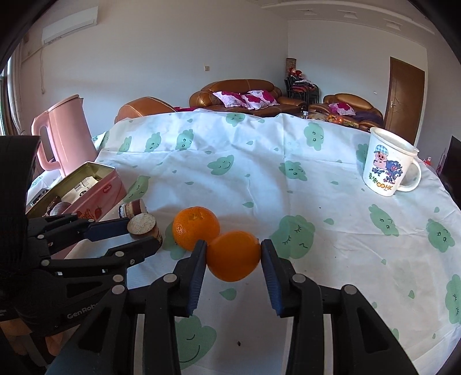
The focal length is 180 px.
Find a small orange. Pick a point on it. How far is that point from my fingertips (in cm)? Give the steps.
Where the fingertips would meet: pixel (234, 247), depth ≈ 12.9 cm
Small orange: pixel (234, 253), depth ≈ 10.8 cm
Forward = object depth - fingertip depth = 10.8 - 12.9 = -2.1 cm
Right of the fingertips ≈ 0.0 cm
Down from the fingertips ≈ -0.2 cm
Straight-line distance = √(forward² + right² + down²) = √((-2.1)² + 0.0² + (-0.2)²) = 2.1 cm
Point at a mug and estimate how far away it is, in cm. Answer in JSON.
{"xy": [381, 173], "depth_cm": 21.0}
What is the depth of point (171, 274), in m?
0.076
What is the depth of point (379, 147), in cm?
19.7
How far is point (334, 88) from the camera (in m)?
2.984
